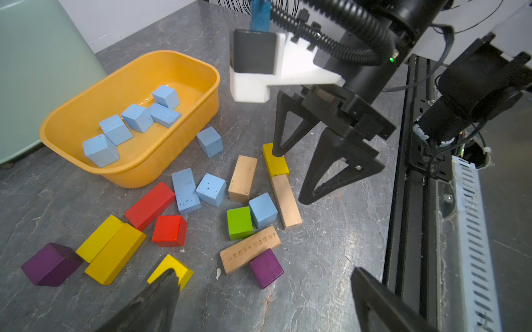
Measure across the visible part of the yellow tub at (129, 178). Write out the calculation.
Actual size ≈ 16.9 cm
Edge pixels: (101, 80), (180, 152)
Size in pixels = √((180 - 101)² + (152 - 80)²) = 107 px
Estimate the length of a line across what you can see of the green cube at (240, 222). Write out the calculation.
Actual size ≈ 2.9 cm
Edge pixels: (228, 225), (251, 221)
Size in pixels = √((251 - 228)² + (225 - 221)²) = 23 px
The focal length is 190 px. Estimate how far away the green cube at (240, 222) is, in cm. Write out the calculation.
Depth = focal length × actual size / size in pixels = 190 × 2.9 / 23 = 24.0 cm
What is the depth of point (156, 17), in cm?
57.5
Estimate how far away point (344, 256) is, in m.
0.248
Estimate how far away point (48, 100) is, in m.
0.276
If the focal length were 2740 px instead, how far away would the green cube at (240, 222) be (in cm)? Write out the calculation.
Depth = focal length × actual size / size in pixels = 2740 × 2.9 / 23 = 345.5 cm
